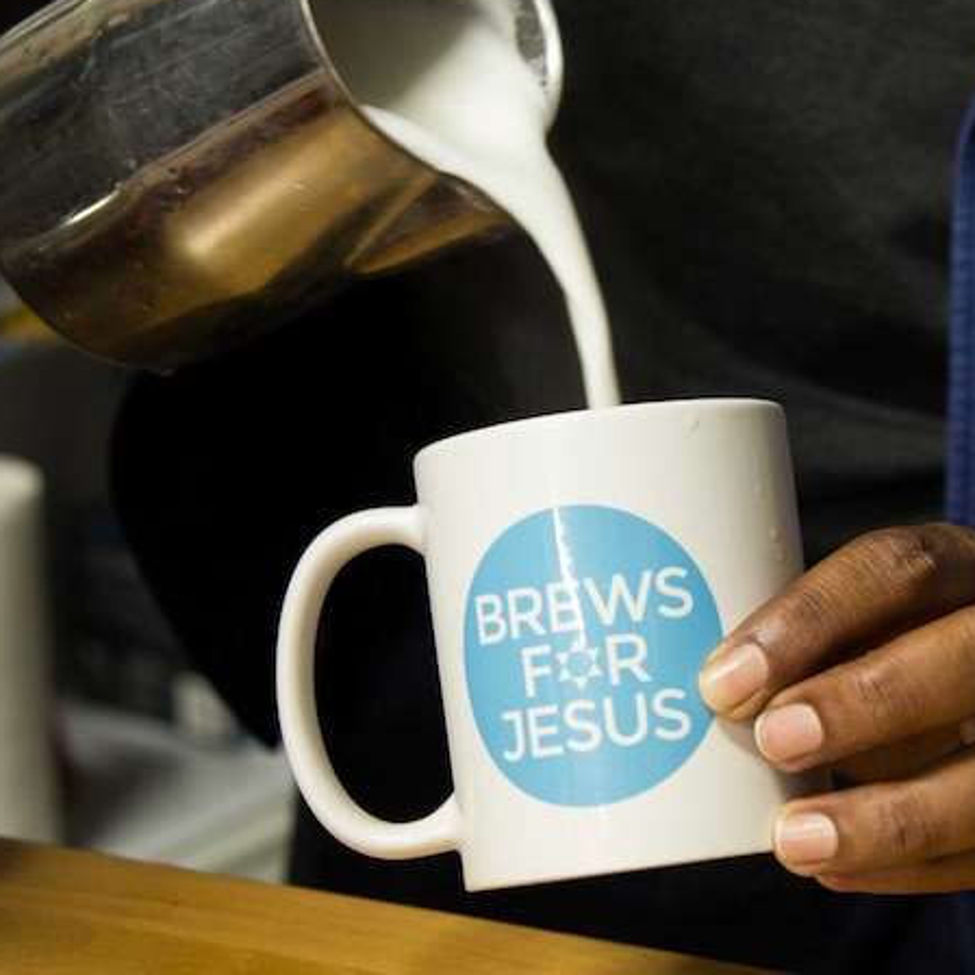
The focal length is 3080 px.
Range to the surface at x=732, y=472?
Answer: approximately 62.0 centimetres
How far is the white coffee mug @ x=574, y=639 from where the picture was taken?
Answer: approximately 60.5 centimetres
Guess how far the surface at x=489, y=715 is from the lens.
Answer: approximately 61.8 centimetres
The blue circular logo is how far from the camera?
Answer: approximately 60.5 centimetres
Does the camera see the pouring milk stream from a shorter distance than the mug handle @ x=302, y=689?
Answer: no
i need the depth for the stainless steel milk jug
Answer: approximately 70.6 centimetres
